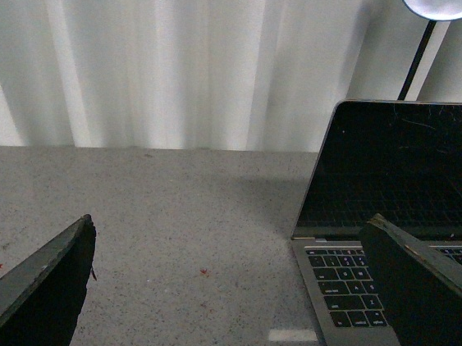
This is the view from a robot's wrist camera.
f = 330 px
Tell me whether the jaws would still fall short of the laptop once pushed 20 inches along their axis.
no

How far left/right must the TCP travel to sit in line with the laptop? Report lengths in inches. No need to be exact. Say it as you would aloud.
right by eight inches

